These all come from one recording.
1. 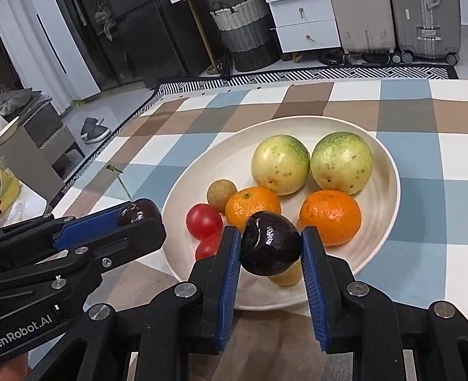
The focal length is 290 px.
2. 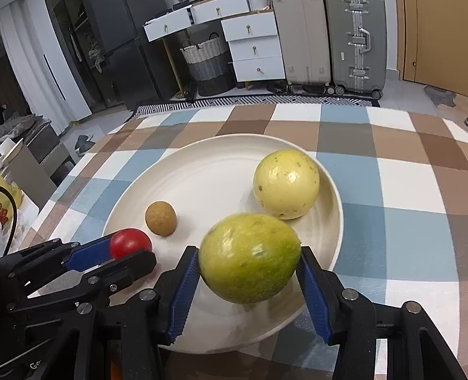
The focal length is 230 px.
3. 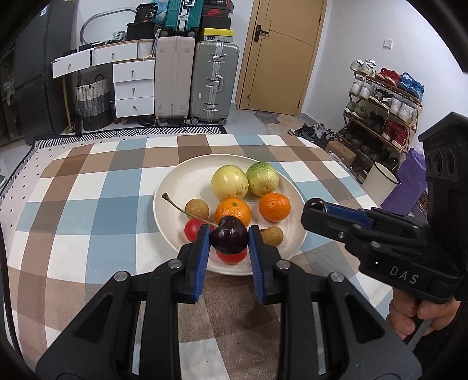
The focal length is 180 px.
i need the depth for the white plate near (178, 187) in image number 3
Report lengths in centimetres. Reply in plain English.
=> 28.5 centimetres.
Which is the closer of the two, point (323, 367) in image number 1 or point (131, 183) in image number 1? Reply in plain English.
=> Looks like point (323, 367) in image number 1.
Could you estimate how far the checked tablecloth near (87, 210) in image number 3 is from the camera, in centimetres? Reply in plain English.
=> The depth is 22.4 centimetres.
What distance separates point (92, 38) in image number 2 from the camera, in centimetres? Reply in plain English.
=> Estimated at 179.5 centimetres.
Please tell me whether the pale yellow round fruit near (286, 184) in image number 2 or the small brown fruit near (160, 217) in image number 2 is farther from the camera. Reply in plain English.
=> The small brown fruit is the farther one.
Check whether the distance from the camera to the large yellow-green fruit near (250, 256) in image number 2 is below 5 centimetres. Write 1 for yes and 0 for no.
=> 0
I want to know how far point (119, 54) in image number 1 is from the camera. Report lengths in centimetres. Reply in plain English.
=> 255.2 centimetres.
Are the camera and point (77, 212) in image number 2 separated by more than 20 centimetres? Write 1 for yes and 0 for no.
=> 1
